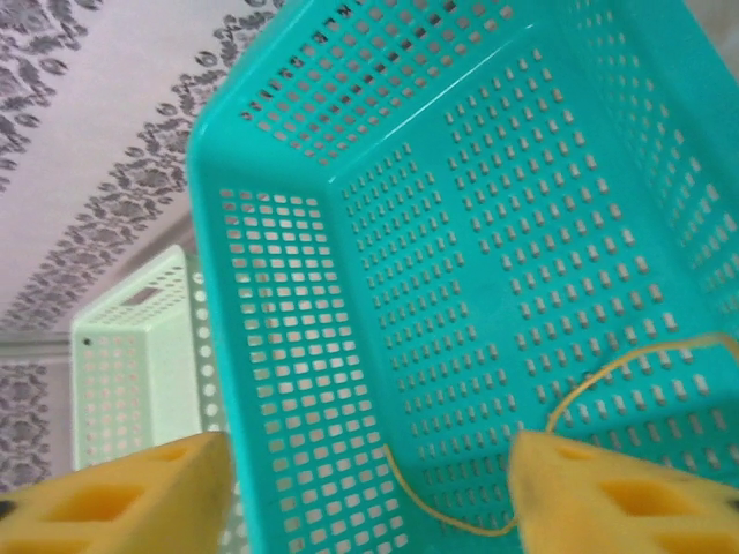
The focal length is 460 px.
Question: The teal basket at (460,202): left or right of the hand? Reply in plain English.
Answer: The teal basket at (460,202) lies to the gripper's right.

Question: Distance from the jaw tips to the teal basket at (460,202) along the approach axis? Reply in plain English.
Answer: For the fingertips to be even with the teal basket at (460,202), the arm must advance 8.4 inches.

Question: Check whether the yellow length at (711,339) lies right of the TCP. Return a boolean.
Answer: True

Question: How far does the TCP still need to travel forward to reach the level of the yellow length at (711,339)? Reply in plain English.
Answer: The gripper's remaining advance to be level with the yellow length at (711,339) is 3.9 inches.

